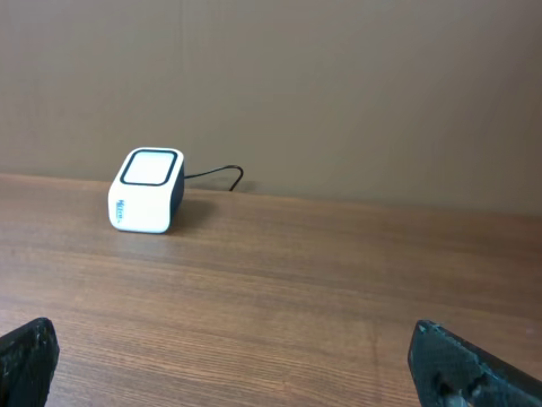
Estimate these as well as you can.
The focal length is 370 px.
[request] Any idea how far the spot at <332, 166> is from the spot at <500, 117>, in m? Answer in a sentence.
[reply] As the crow flies, the spot at <332, 166> to the spot at <500, 117> is 0.251 meters.
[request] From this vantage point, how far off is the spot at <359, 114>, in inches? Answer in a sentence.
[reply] The spot at <359, 114> has a depth from the camera of 23.2 inches.
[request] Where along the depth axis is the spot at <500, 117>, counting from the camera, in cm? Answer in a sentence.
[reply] The estimated depth of the spot at <500, 117> from the camera is 57.3 centimeters.
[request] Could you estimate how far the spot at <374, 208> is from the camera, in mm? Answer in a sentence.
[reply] The spot at <374, 208> sits 621 millimeters from the camera.
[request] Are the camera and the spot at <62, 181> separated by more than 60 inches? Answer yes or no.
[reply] no
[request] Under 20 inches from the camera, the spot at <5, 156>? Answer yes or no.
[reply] no
